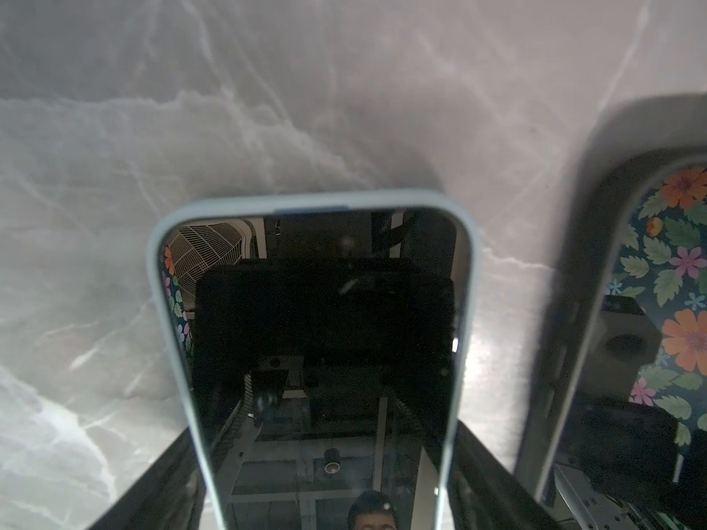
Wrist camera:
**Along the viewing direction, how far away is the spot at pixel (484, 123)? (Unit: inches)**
Approximately 3 inches

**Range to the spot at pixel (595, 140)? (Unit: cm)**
Approximately 7 centimeters

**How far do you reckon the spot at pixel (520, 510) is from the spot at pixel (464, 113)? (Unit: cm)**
Approximately 8 centimeters

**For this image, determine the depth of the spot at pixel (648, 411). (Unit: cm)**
Approximately 9 centimeters

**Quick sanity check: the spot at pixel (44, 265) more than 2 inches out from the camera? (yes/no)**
Yes

